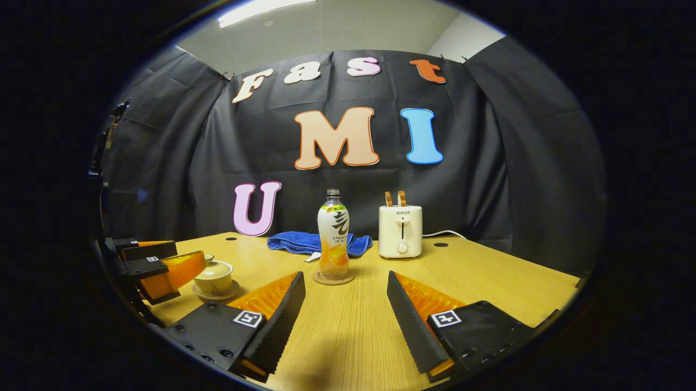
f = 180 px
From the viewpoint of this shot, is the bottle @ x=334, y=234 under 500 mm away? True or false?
true
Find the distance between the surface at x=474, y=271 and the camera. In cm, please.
29.6 cm
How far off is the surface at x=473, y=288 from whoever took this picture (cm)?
22.8 cm
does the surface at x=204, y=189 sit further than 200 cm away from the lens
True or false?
false
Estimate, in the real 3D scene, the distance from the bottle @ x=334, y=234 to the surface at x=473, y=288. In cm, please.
30.9 cm
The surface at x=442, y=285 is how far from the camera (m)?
0.270 m
